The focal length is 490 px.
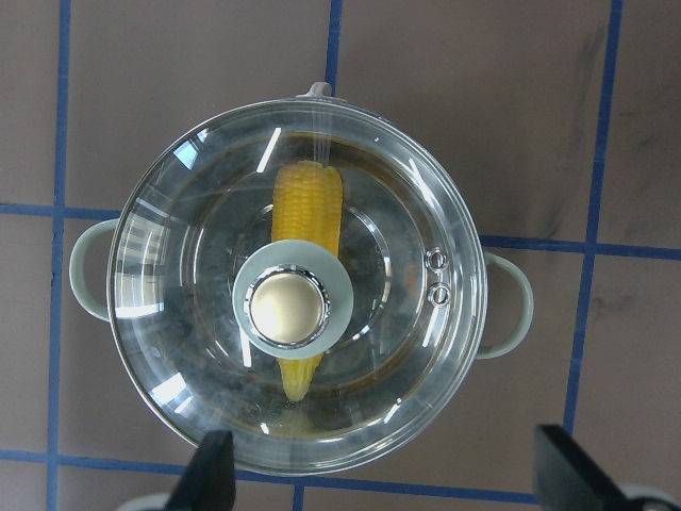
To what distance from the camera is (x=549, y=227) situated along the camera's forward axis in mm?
435

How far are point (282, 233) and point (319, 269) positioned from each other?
0.297 feet

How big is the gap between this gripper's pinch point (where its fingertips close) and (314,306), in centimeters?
10.1

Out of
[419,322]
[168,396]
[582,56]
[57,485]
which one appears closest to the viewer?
[168,396]

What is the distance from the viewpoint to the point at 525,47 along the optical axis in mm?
423

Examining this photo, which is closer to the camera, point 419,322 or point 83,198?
point 419,322

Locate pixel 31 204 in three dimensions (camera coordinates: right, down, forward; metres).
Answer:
(-0.288, -0.043, 0.448)

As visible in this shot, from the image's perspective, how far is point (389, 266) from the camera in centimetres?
37.5

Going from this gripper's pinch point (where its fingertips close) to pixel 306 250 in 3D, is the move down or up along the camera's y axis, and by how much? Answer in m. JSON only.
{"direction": "up", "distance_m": 0.061}

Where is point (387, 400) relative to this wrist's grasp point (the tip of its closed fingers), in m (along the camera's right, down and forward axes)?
(0.017, 0.042, 0.178)

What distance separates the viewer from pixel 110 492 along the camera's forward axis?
1.537ft

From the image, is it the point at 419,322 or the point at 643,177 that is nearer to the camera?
the point at 419,322

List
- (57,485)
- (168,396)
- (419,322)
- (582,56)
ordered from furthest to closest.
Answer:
(57,485), (582,56), (419,322), (168,396)

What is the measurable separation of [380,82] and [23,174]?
332mm

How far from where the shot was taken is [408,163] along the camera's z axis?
1.016 feet

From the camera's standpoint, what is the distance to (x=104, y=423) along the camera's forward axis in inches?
18.22

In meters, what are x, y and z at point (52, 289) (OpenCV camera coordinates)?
(-0.272, 0.034, 0.454)

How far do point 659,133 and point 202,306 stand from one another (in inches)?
16.09

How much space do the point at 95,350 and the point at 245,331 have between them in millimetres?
269

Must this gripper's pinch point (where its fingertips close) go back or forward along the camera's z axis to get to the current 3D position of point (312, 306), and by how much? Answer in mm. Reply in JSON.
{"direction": "forward", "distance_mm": 92}

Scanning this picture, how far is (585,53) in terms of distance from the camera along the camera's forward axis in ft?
1.383

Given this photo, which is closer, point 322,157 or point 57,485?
point 322,157

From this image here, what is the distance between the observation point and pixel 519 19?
0.421 m

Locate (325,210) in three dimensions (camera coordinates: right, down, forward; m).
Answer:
(-0.016, -0.030, 0.348)

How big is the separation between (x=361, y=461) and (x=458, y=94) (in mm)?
307

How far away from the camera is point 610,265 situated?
43.6 centimetres

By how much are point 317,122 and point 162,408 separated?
0.209 metres
